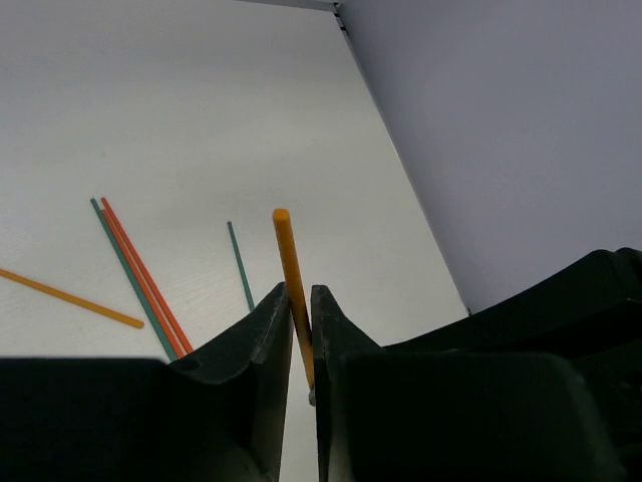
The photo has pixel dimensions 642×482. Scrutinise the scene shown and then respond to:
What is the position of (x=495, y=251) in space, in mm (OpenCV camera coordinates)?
(312, 8, 685)

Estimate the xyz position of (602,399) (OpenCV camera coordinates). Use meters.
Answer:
(0.082, 0.044, 0.112)

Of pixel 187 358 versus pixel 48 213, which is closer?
pixel 187 358

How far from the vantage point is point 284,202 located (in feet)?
1.758

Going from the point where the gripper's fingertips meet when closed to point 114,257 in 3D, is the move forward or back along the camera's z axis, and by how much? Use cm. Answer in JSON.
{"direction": "forward", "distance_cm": 24.5}

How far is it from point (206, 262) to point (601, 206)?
21.60 inches

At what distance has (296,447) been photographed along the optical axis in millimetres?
451

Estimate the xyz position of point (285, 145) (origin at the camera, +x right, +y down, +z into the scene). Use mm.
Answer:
(-46, -147, 566)

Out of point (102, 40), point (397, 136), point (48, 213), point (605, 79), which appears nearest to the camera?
point (48, 213)

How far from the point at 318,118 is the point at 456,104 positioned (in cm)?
24.0

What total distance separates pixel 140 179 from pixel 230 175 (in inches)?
4.30

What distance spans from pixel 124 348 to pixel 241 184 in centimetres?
23.7

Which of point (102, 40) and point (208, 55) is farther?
point (208, 55)

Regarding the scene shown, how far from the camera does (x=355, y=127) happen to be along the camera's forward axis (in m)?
0.666

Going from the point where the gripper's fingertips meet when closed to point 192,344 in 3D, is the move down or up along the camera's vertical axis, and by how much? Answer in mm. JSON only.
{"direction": "down", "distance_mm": 87}

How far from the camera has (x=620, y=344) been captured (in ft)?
0.430

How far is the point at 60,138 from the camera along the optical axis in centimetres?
39.5

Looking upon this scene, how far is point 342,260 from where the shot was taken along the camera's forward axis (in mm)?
568

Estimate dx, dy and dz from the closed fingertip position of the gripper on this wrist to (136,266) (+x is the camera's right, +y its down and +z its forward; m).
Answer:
(-0.181, 0.003, 0.255)

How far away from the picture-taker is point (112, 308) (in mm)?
381

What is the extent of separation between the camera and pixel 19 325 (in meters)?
0.336

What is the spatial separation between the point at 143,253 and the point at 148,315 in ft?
0.216

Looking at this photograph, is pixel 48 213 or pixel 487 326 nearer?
pixel 487 326

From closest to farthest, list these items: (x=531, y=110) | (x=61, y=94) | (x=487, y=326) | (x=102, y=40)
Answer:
1. (x=487, y=326)
2. (x=61, y=94)
3. (x=102, y=40)
4. (x=531, y=110)

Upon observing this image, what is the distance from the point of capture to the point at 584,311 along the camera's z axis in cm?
12.3

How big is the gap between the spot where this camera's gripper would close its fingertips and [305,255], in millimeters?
383

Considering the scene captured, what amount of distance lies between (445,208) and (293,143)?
0.325 meters
